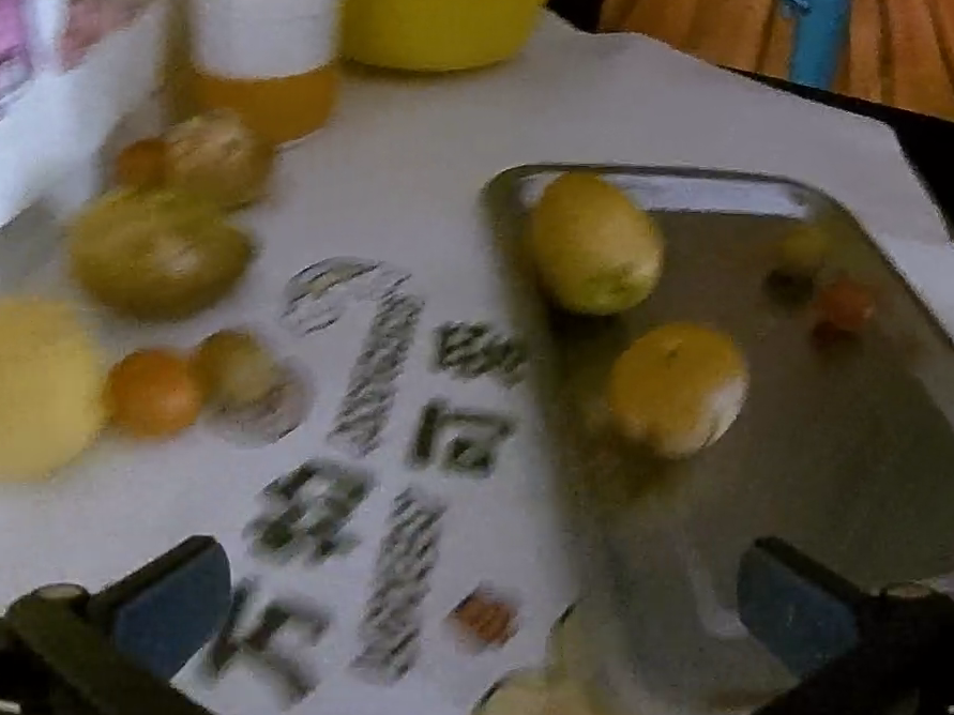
If I nudge the large yellow fruit at (597, 249) away from the pale round fruit at (15, 369), which way does it travel in the photo, right or left?

right

Is the claim 'the pale round fruit at (15, 369) is not on the right side of the photo' correct?

yes

If the pale round fruit at (15, 369) were picked up and set down right beside the large yellow fruit at (597, 249), would it have moved mostly away from the camera or toward the camera?

away from the camera

Pulled directly away from the camera, would the large yellow fruit at (597, 249) lead the way ahead of the pale round fruit at (15, 369)?

yes

In a NumPy image array indexed as img[row, col] with row 0 at the top, is the row index of the large yellow fruit at (597, 249) larger than that of the pale round fruit at (15, 369)?

no

